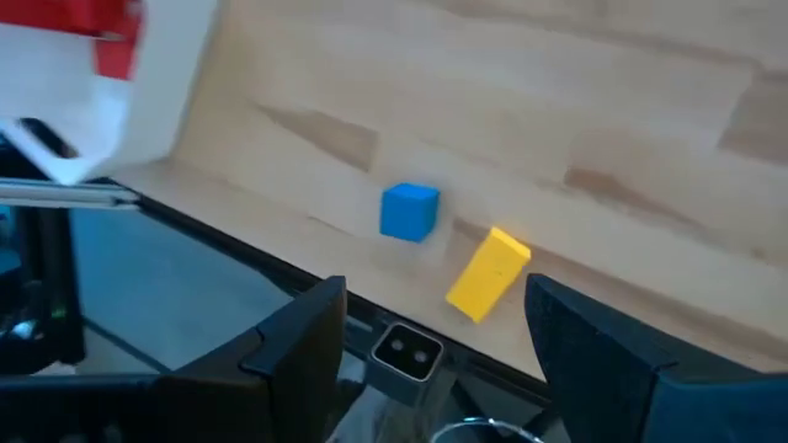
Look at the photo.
- Would you say the small blue cube block @ (409, 202) is less than 0.3 m from the gripper's fingertips? Reply YES or NO.
- YES.
- Could you estimate how far the yellow block @ (501, 256) is from the fingertips of the gripper?
- 0.16 m.
